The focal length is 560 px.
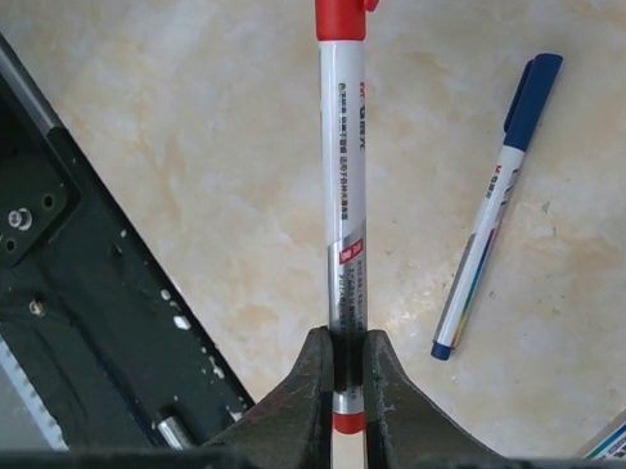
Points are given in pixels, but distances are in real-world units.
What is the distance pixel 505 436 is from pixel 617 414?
0.05m

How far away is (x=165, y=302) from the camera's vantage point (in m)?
0.32

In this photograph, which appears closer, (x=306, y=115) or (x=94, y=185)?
(x=306, y=115)

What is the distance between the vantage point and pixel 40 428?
35.1 cm

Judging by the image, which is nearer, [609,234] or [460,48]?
[609,234]

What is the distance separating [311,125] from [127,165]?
116 mm

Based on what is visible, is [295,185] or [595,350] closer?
[595,350]

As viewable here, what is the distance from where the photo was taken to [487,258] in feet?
0.81

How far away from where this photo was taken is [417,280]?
26.1 cm

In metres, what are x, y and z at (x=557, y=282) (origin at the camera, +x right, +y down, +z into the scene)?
(0.108, 0.021, 0.235)

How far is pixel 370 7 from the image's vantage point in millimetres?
122

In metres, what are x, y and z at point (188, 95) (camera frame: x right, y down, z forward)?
(-0.067, -0.075, 0.315)

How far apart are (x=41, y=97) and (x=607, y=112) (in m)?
0.32

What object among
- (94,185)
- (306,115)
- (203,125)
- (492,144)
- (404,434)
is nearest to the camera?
(404,434)

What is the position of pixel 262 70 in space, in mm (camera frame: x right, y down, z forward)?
(-25, -85, 297)

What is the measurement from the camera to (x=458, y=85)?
10.01 inches

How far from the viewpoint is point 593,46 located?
9.07 inches

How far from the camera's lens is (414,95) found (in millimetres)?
263

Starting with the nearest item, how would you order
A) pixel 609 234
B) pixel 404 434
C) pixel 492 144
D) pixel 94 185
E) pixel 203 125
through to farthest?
pixel 404 434
pixel 609 234
pixel 492 144
pixel 203 125
pixel 94 185

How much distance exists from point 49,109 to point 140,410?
0.625 ft

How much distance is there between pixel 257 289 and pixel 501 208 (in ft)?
0.43

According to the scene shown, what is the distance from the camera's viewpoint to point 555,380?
0.768 feet

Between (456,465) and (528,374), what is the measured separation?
9.08 inches
